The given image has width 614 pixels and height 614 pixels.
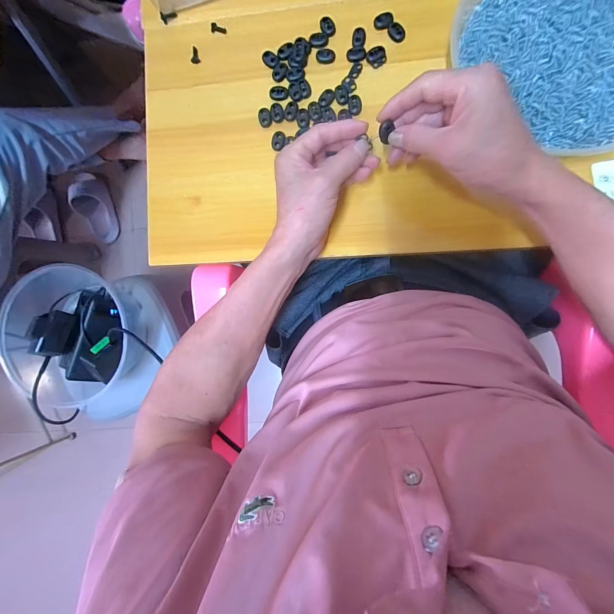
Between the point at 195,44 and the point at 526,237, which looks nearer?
the point at 526,237

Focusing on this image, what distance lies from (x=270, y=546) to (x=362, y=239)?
0.943 feet

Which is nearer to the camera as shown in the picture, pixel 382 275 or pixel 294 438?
pixel 294 438

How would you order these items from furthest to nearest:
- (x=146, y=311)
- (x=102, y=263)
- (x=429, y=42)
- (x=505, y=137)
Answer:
1. (x=102, y=263)
2. (x=146, y=311)
3. (x=429, y=42)
4. (x=505, y=137)

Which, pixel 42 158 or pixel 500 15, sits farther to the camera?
pixel 42 158

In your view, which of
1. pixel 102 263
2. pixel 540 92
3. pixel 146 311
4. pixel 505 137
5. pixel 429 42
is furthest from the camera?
pixel 102 263

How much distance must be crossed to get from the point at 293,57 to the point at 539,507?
461mm

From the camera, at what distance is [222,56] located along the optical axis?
360 millimetres

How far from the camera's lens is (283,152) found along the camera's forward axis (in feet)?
0.931

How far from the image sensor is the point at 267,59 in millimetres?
350

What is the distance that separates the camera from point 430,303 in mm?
298

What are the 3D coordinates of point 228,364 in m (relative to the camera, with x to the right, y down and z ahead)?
(-0.080, 0.058, 0.304)

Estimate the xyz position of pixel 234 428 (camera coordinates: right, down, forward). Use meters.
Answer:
(-0.089, 0.148, 0.362)

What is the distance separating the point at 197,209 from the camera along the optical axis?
36.2cm

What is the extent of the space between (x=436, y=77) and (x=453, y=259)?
0.595 ft

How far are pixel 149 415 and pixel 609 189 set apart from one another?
0.527m

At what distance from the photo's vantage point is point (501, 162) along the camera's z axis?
23.6cm

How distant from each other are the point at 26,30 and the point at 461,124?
96.3 centimetres

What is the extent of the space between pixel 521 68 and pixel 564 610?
0.417 m

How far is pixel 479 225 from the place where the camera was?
12.92 inches

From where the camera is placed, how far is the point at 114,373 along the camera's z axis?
49.3cm

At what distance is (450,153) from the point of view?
0.247 metres

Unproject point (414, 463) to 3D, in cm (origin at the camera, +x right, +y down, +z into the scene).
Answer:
(7.1, 10.3, 19.5)
